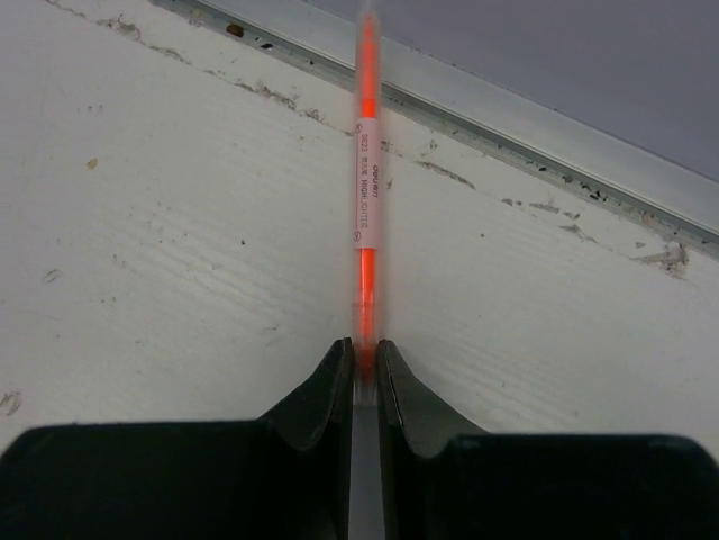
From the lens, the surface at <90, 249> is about 16 cm away.
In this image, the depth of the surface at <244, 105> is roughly 17 cm.
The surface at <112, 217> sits 16 cm from the camera.
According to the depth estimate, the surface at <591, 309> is 15 cm from the camera.
